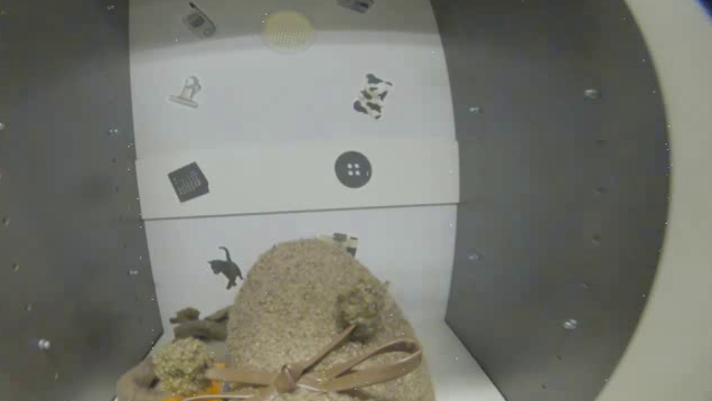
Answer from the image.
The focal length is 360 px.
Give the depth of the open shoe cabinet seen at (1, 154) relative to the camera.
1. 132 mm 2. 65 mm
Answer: 1. 132 mm
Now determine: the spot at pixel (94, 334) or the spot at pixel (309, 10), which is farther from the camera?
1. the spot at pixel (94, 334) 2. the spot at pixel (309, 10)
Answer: 2. the spot at pixel (309, 10)
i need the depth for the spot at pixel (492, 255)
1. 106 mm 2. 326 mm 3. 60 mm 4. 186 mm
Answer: 2. 326 mm
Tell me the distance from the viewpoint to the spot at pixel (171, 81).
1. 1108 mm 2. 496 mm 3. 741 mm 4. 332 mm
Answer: 4. 332 mm
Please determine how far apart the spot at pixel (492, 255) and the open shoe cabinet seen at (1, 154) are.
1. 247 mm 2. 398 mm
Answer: 2. 398 mm
